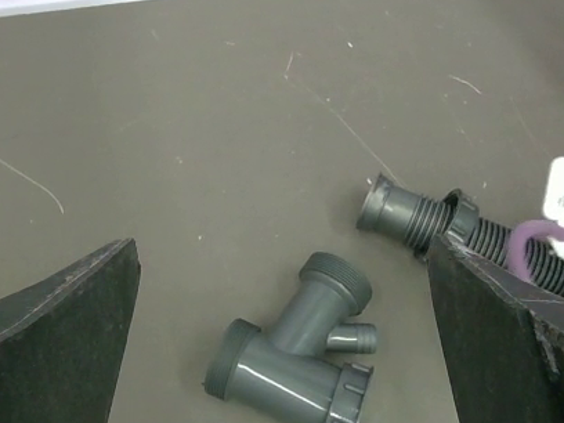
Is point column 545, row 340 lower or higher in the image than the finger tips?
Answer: lower
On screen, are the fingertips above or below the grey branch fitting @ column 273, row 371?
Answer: above
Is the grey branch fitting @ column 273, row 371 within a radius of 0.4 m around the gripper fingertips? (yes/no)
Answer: yes
